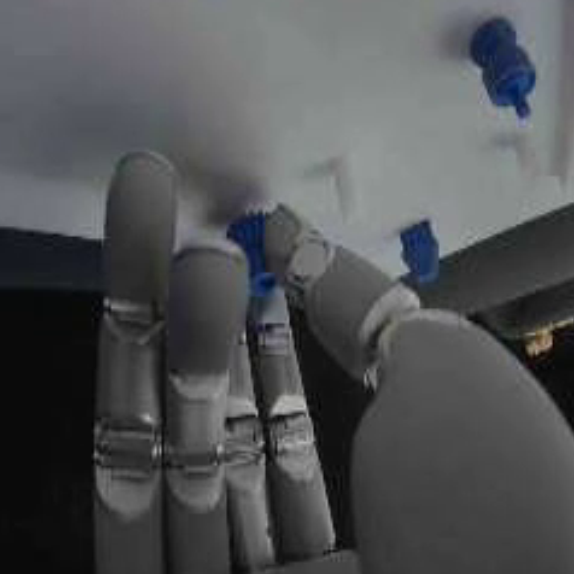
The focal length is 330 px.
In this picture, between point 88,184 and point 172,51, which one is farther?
point 88,184

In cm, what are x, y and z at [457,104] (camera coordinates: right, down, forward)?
(5.3, -5.0, 9.3)

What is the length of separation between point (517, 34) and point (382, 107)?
0.143 feet

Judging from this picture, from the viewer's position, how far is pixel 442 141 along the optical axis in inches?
4.30

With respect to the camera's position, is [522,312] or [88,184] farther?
[522,312]

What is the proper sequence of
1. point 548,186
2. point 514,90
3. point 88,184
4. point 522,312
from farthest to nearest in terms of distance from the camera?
point 522,312 → point 548,186 → point 88,184 → point 514,90

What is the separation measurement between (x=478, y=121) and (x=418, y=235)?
69 millimetres

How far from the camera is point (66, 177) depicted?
0.086m

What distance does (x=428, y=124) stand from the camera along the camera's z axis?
3.99 inches

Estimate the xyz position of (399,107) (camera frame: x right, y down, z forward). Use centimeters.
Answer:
(3.3, -4.6, 9.4)

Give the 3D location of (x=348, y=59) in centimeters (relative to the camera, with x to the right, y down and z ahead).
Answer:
(1.4, -4.8, 7.7)

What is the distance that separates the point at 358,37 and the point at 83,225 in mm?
100

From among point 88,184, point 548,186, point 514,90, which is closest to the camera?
point 514,90

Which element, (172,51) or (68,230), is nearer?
(172,51)

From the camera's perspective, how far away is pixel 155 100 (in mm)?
76

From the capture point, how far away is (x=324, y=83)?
0.273 feet

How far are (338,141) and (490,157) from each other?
0.070 meters

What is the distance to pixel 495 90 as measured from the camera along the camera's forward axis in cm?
6.9

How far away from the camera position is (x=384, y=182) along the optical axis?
130mm

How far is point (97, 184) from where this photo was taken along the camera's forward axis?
0.093 metres

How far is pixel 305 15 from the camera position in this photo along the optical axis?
0.065 m

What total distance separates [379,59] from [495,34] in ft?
0.100
